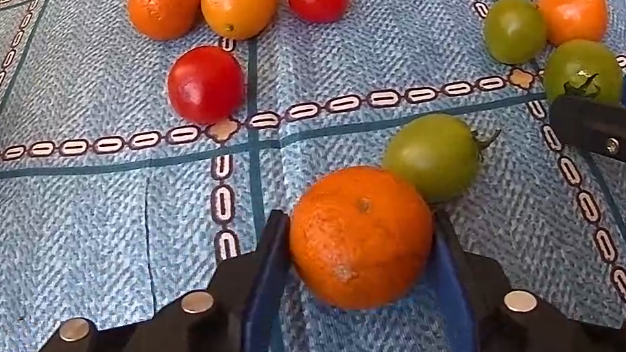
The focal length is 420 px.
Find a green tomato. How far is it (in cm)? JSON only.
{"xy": [432, 157], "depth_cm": 12.2}
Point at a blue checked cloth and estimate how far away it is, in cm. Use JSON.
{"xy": [85, 217], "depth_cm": 12.2}
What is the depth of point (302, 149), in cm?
14.4
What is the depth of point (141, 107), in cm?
15.3
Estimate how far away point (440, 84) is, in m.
0.168
